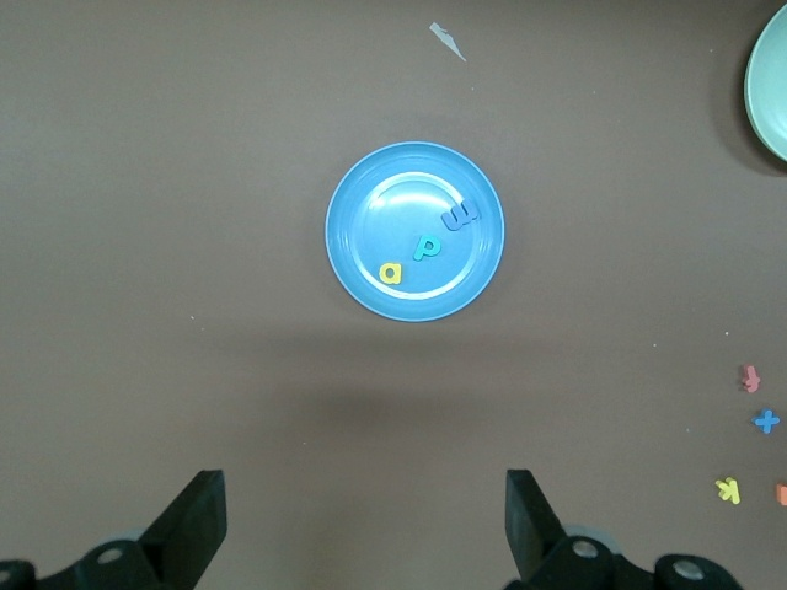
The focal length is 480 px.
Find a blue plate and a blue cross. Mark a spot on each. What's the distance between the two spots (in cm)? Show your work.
Blue plate: at (413, 221), depth ≈ 54.2 cm
Blue cross: at (766, 420), depth ≈ 58.7 cm
Gap in the image plane ≈ 50.1 cm
Depth gap = 58.7 − 54.2 = 4.5 cm
Distance = √(gap in the image plane² + depth gap²) = √(50.1² + 4.5²) = 50.3 cm
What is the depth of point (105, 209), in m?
0.539
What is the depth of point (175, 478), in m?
0.586
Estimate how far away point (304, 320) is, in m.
0.561
